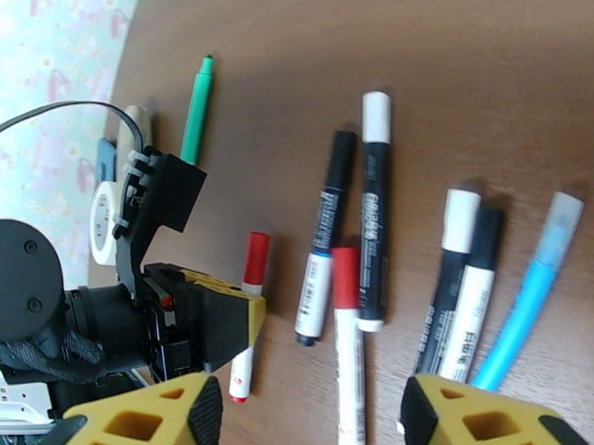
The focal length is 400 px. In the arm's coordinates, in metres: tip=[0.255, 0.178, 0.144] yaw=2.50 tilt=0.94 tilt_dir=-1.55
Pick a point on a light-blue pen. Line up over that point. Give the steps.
Light-blue pen: at (529, 305)
Spot straight below the gripper: (483, 323)
Error right in the image ≈ 0.026 m
Error up in the image ≈ 0.008 m
Image right, in the arm's axes = (cos(yaw), sin(yaw)) = (cos(2.50), sin(2.50)) = (-0.801, 0.598)
Image up, in the arm's axes = (-sin(yaw), cos(yaw)) = (-0.598, -0.801)
Move = error right · image right + error up · image up = 0.026 · (-0.801, 0.598) + 0.008 · (-0.598, -0.801) = (-0.026, 0.009) m
New position = tip + move = (0.255, 0.178) + (-0.026, 0.009) = (0.229, 0.187) m
Distance to move = √((-0.026)² + 0.009²) = 0.028 m
Already lined up (within 0.02 m)? 0.028 ≥ 0.02, so no
